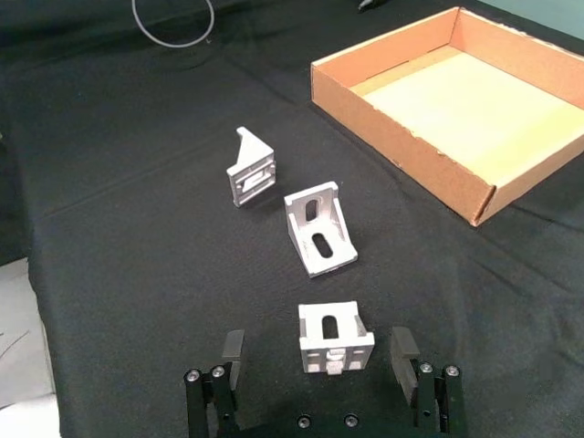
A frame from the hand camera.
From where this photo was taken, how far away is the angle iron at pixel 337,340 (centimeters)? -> 16.9
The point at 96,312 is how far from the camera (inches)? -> 9.0
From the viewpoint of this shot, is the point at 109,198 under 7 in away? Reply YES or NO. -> NO
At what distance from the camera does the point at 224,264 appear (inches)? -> 9.8
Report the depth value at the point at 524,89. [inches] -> 14.2
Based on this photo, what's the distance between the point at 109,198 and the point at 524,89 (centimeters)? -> 40.7
